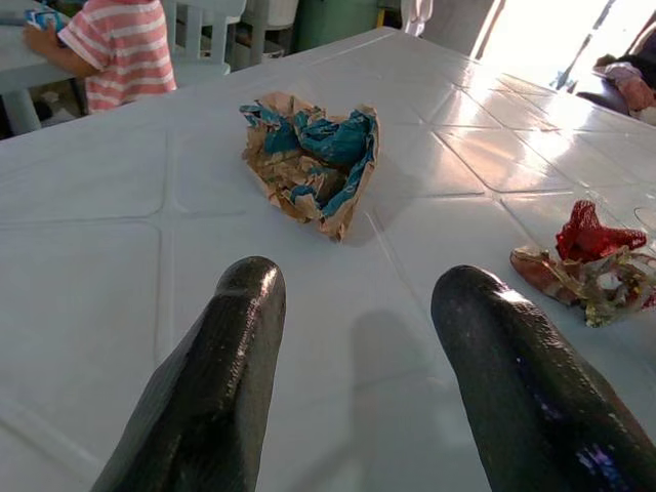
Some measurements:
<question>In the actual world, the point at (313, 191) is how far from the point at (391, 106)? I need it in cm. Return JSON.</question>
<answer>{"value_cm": 22.1}</answer>
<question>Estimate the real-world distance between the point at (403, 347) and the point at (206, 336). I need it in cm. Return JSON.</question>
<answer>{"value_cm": 11.0}</answer>
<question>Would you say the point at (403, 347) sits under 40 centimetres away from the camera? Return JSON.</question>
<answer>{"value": true}</answer>
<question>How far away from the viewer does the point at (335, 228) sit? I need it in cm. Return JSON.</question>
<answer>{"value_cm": 19.8}</answer>
